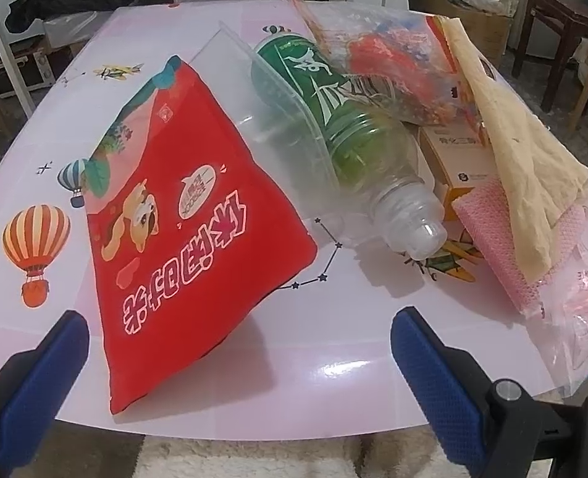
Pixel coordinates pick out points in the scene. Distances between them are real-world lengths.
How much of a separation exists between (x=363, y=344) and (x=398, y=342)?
10.5 cm

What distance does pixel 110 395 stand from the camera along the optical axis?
17.9 centimetres

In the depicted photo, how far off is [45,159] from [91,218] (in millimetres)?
120

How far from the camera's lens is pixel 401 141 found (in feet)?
0.767

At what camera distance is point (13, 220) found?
25.7 cm

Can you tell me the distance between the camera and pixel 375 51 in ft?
0.784

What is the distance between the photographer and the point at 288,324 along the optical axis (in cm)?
21.8

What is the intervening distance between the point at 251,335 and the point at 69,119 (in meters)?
0.319

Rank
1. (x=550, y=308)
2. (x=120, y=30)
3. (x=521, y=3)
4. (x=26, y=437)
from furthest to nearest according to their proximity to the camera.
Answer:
(x=521, y=3) → (x=120, y=30) → (x=550, y=308) → (x=26, y=437)

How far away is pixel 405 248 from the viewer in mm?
219

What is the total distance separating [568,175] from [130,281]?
11.69 inches

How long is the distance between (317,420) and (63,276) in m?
0.191

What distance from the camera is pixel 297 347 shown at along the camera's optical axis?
0.686 ft

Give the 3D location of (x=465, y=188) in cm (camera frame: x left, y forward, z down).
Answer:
(-12.3, 25.1, -3.3)

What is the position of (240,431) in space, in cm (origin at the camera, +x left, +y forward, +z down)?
(2.5, 17.9, 10.1)

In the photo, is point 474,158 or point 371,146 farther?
point 474,158

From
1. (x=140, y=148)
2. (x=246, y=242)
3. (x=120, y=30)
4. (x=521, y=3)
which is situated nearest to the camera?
(x=246, y=242)

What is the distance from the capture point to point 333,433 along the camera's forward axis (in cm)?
18.0

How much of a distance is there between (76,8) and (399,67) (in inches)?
42.46

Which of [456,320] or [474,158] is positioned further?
[474,158]

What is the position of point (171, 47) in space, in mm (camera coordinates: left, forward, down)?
(165, 460, -265)

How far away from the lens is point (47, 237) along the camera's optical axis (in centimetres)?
24.8

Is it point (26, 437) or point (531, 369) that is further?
point (531, 369)
